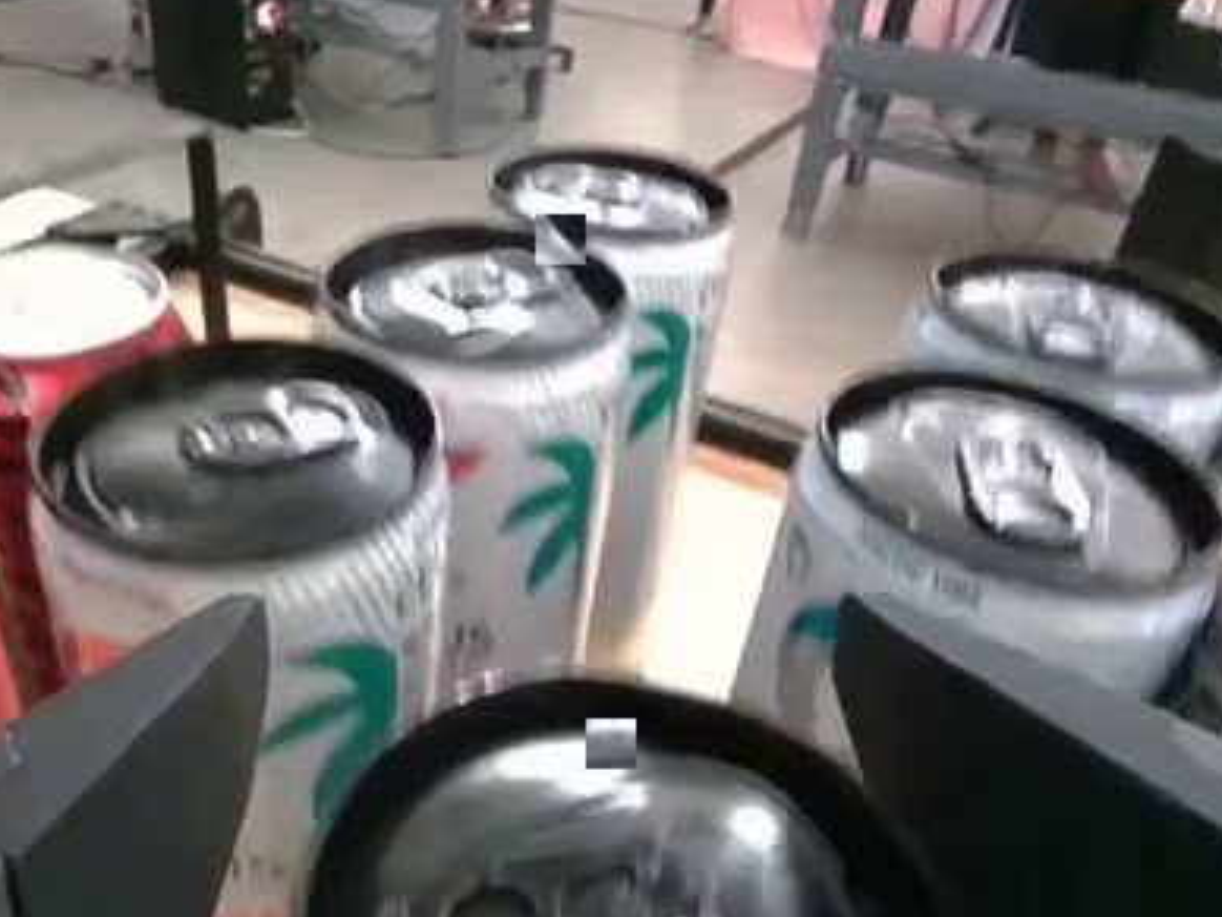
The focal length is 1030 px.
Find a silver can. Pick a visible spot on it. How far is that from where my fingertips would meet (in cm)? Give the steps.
Where the fingertips would meet: at (579, 648), depth ≈ 10.9 cm
Silver can: at (599, 877), depth ≈ 8.9 cm
Forward = object depth − fingertip depth = 8.9 − 10.9 = -2.0 cm
Right of the fingertips ≈ 0.0 cm
Down from the fingertips ≈ 1.7 cm
Total distance = √(forward² + right² + down²) = √((-2.0)² + 0.0² + 1.7²) = 2.6 cm
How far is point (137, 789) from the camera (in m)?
0.074
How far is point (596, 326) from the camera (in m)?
0.173
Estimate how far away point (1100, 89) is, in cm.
236.1
